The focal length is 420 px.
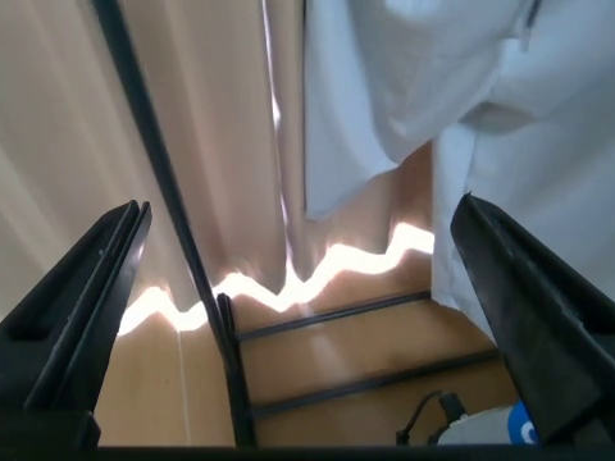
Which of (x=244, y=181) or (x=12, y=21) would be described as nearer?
(x=12, y=21)

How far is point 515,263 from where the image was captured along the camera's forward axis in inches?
5.76

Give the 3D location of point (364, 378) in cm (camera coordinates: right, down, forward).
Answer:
(10.7, 28.4, 80.8)

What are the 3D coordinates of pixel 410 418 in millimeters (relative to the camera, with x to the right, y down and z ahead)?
(185, 341, 770)

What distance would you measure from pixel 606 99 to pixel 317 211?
40.5 cm

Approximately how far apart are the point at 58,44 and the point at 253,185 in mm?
311

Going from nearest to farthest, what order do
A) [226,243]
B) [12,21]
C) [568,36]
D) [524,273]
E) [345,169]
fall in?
1. [524,273]
2. [568,36]
3. [12,21]
4. [345,169]
5. [226,243]

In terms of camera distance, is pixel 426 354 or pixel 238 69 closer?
pixel 238 69

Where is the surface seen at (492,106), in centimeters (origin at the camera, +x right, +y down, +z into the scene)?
(18.2, -12.3, 42.8)

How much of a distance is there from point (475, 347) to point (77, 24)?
0.849 meters

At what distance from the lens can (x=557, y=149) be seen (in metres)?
0.386

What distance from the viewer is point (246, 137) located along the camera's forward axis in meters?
0.566

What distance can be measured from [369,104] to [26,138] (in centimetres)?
42.7

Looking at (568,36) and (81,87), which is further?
(81,87)

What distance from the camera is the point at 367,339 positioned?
2.800 feet

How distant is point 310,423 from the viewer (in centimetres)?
76.0

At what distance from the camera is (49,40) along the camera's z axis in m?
0.416

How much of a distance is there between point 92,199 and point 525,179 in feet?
1.857

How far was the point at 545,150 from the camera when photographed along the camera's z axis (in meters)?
0.399

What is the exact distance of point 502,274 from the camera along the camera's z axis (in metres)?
0.153

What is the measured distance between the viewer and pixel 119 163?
1.820 ft

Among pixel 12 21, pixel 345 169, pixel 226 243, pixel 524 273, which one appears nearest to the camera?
pixel 524 273

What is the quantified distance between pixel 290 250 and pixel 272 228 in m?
0.090
